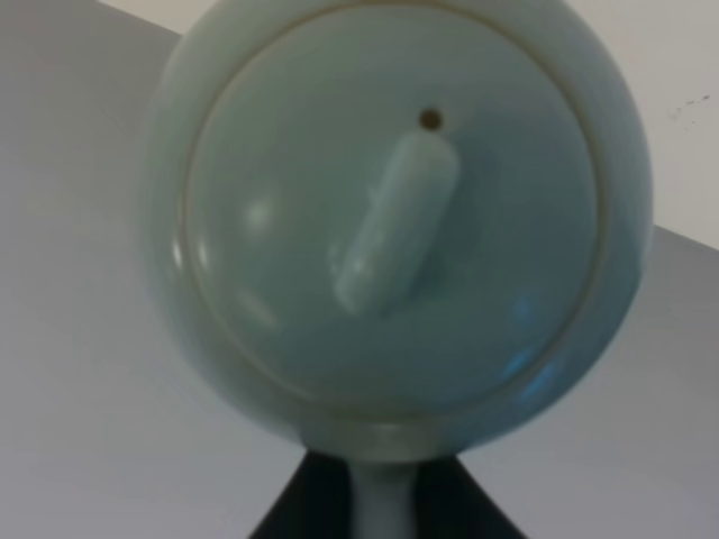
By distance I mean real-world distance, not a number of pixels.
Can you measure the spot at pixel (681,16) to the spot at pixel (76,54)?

About 10.9 inches

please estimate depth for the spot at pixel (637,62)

About 9.8 inches

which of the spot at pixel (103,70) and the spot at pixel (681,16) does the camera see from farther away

The spot at pixel (103,70)

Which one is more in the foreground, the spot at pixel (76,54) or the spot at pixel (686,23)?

The spot at pixel (686,23)

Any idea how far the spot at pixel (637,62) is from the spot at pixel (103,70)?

About 9.9 inches

